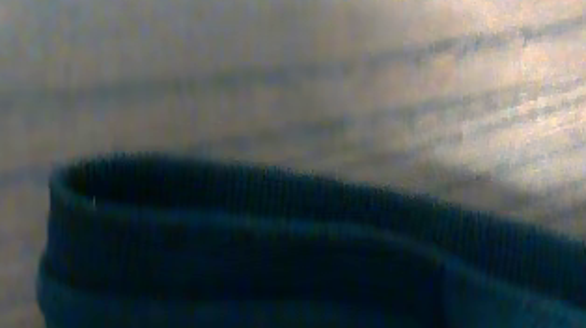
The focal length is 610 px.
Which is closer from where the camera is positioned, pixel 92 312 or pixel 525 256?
pixel 92 312

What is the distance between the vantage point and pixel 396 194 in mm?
114

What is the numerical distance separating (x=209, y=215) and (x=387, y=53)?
46 mm

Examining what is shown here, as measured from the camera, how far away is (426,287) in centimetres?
11.0

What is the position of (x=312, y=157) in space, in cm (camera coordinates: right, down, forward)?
(0.3, -0.1, 11.4)

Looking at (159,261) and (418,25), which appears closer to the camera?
(159,261)

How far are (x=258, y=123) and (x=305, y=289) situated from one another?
0.102 feet

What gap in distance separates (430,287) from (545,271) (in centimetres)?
2.4

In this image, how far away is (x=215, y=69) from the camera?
0.365ft

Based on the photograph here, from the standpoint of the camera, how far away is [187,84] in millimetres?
110

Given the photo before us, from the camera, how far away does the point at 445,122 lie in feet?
0.39

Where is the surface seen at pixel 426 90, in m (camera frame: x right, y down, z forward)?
(0.025, -0.014, 0.119)

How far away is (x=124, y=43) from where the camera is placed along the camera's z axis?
108 mm

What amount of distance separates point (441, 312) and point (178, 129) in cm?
5.7

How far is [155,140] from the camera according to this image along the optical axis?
4.27 inches

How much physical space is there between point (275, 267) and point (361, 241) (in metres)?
0.02

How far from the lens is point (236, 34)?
112 mm

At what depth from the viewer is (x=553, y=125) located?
124 millimetres

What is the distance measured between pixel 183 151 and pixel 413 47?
0.158ft

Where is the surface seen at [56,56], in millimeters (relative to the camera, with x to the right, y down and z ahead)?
(-43, -19, 106)
